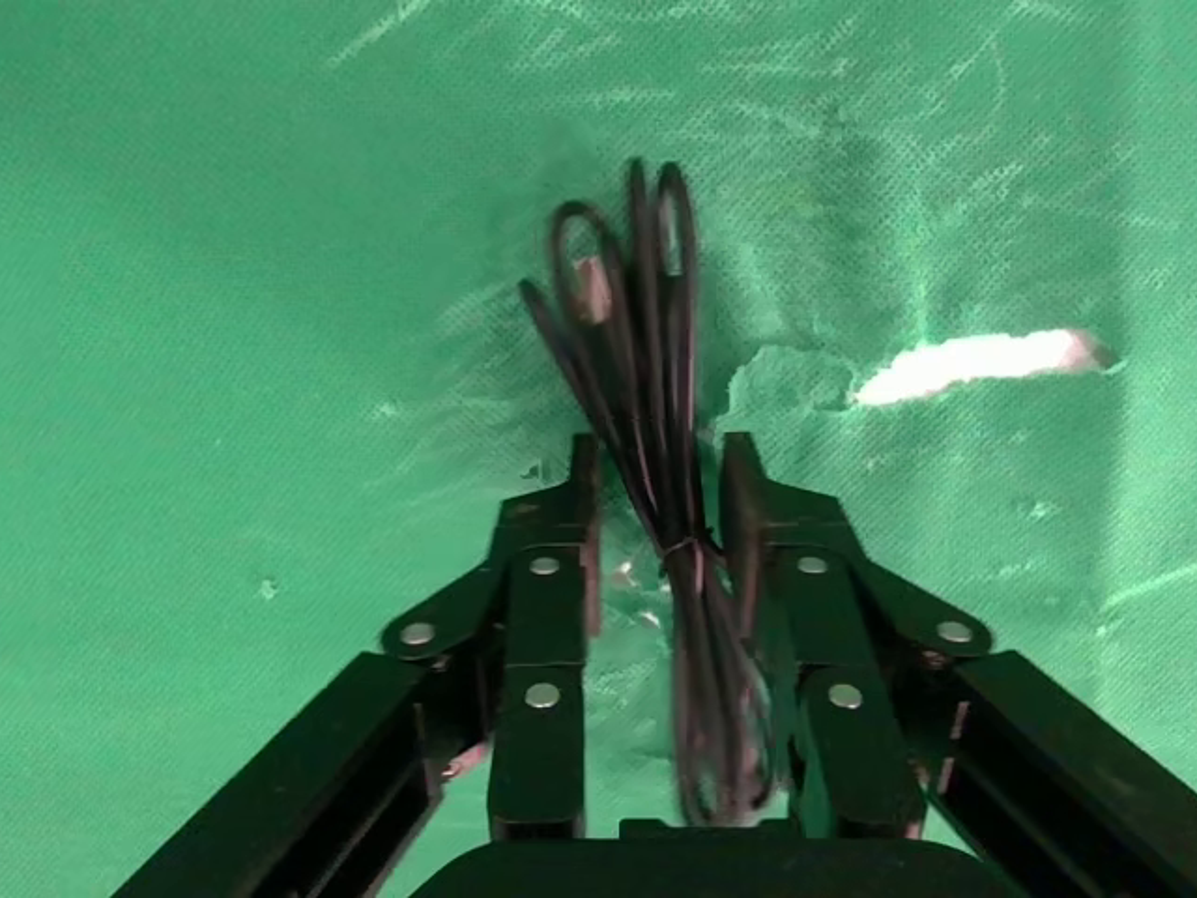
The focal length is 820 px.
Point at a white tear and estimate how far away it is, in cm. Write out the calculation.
Pixel: (979, 365)
Endpoints: (866, 381), (1100, 343)
Size in pixels = √((1100 − 866)² + (381 − 343)²) = 237 px
Physical size ≈ 5.0 cm
Distance from the camera = focal length × physical size / size in pixels = 820 × 5.0 / 237 = 17.3 cm
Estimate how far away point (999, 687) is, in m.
0.089
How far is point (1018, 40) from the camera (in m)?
0.154
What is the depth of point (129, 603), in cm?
17.1
